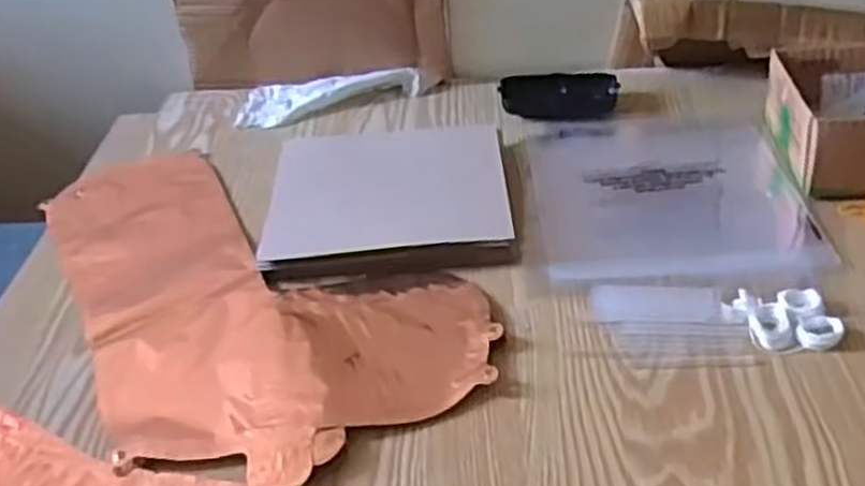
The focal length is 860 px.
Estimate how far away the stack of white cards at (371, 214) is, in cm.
69.3
